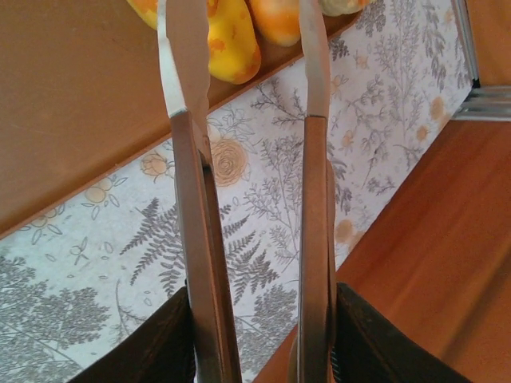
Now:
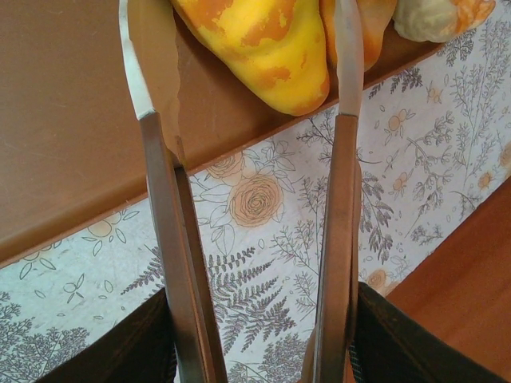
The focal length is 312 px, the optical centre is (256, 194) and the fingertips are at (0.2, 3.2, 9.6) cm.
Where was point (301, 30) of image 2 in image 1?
[228, 8]
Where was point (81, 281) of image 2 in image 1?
[85, 243]
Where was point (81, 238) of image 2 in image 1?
[80, 205]
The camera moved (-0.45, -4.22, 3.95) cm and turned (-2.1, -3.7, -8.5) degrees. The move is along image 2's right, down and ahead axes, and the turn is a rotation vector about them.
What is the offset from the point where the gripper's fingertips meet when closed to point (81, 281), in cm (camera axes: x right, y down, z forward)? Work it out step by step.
In image 1: (85, 243)
Lens distortion: small
Without the rotation = (85, 243) rotated by (2.1, 3.7, 8.5) degrees = (107, 207)
Shift in y = 207 - 281 = -74 px
Pixels from centre = 207 - 194 = 13 px
Depth = (focal length * move down - pixels from centre * move ahead) / shift = (312 * (-4.22) - 13 * 3.95) / (-74) = (-1316.64 - 51.35) / (-74) = -1367.99 / (-74) = 18.5 cm
Right of the camera = (x - centre x) * depth / focal length = (81 - 256) * 18.5 / 312 = -10.4 cm
Down from the camera = (y - centre y) * depth / focal length = (281 - 194) * 18.5 / 312 = 5.2 cm
Offset = (right, down, depth) - fingertips = (-10.4, 5.2, 18.5) - (0.2, 3.2, 9.6) = (-10.6, 2.0, 8.9) cm
If I closed now, would that point be between the fingertips? no
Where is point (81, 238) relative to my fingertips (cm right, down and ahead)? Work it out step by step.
In image 1: (80, 205)
Lens distortion: small
Without the rotation = (80, 205) rotated by (2.1, 3.7, 8.5) degrees = (107, 170)
Shift in y = 170 - 238 = -68 px
Pixels from centre = 170 - 194 = -24 px
Depth = (focal length * move down - pixels from centre * move ahead) / shift = (312 * (-4.22) - (-24) * 3.95) / (-68) = (-1316.64 - (-94.8)) / (-68) = -1221.84 / (-68) = 18.0 cm
Right of the camera: about -10.2 cm
Down from the camera: about 2.6 cm
Offset = (right, down, depth) - fingertips = (-10.2, 2.6, 18.0) - (0.2, 3.2, 9.6) = (-10.4, -0.6, 8.4) cm
If I closed now, would that point be between the fingertips? no
